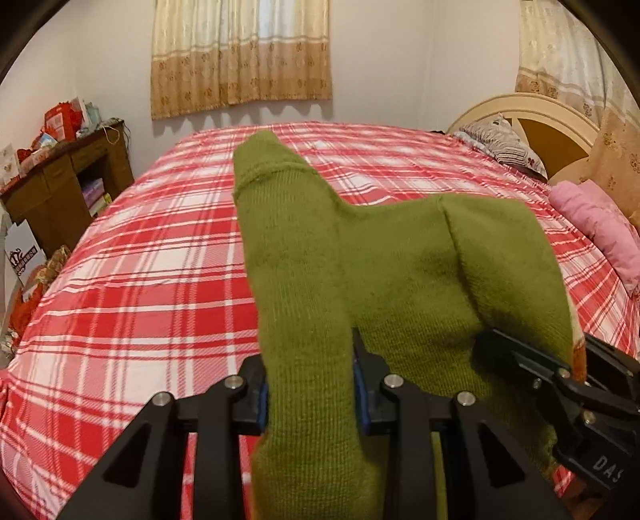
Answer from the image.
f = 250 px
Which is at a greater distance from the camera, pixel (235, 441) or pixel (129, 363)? pixel (129, 363)
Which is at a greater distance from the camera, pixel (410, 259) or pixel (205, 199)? pixel (205, 199)
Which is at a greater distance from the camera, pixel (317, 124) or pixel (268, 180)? pixel (317, 124)
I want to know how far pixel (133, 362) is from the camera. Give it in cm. 15.6
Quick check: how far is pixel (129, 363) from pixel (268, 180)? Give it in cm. 18.8
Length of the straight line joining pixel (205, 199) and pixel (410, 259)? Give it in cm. 36.4
